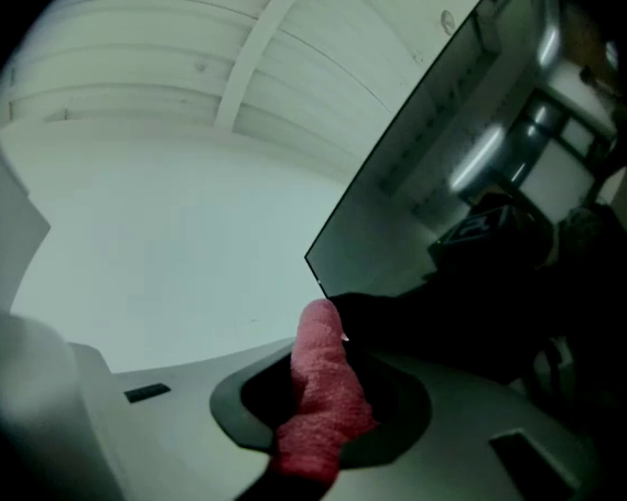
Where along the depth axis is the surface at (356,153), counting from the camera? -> 146.1cm.
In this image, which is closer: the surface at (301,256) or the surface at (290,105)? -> The surface at (301,256).
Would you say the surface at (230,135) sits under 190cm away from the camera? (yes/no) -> Yes.
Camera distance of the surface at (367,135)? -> 134.7cm.
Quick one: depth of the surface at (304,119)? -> 107.3cm.
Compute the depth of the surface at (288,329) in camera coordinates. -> 22.8cm.
